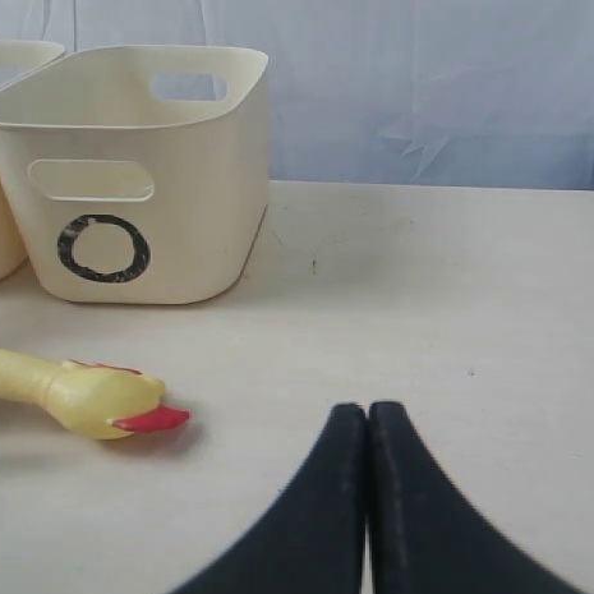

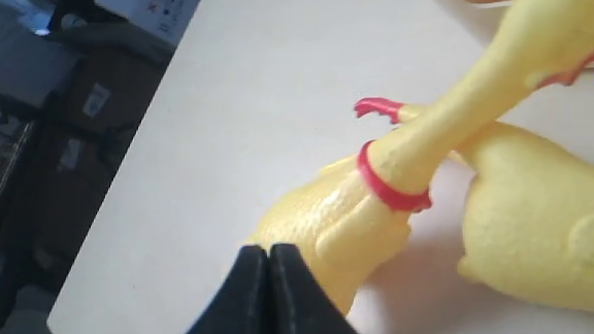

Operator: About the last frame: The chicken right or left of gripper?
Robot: right
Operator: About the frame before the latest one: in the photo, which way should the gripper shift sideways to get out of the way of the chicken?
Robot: right
